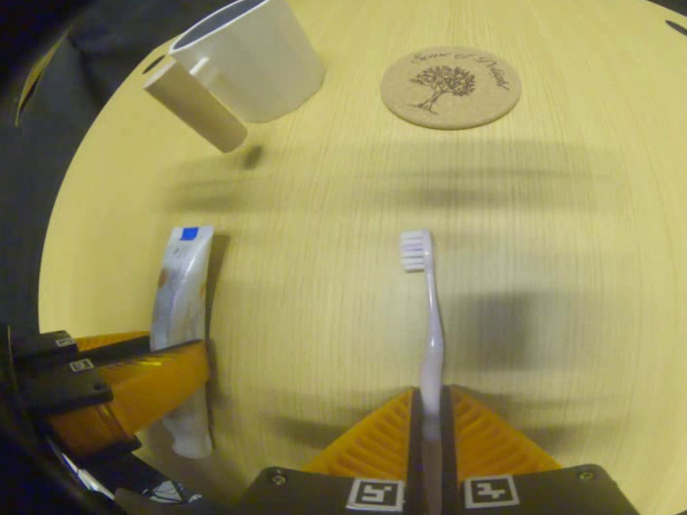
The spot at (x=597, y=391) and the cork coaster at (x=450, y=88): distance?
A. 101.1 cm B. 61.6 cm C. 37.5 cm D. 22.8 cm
D.
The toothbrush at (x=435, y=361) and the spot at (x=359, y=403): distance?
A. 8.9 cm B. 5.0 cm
B.
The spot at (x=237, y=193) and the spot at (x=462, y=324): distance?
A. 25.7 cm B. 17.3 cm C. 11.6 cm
B.
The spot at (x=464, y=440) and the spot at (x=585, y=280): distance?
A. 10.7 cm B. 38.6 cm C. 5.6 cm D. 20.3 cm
A.
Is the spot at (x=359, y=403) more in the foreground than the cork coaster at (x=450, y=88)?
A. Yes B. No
A.
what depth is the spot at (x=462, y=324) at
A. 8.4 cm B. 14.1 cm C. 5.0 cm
B.
